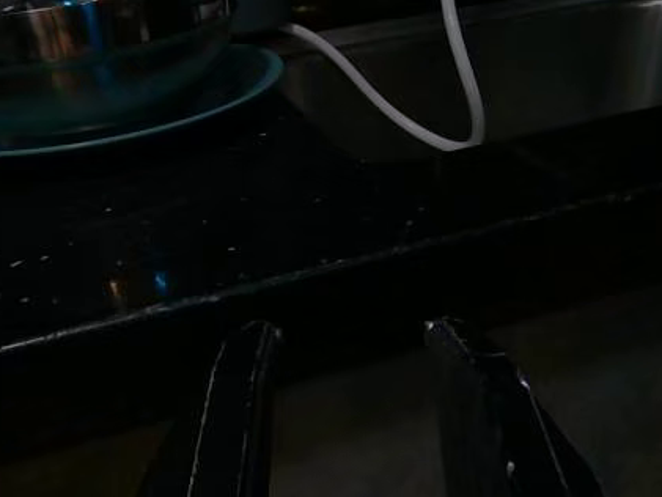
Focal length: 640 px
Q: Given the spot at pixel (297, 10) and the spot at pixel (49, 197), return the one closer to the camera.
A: The spot at pixel (49, 197).
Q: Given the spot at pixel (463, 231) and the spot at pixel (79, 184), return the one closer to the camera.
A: The spot at pixel (463, 231).
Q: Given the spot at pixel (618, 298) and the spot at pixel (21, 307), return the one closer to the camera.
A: The spot at pixel (21, 307).
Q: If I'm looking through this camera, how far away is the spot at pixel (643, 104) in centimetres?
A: About 76.3 cm.
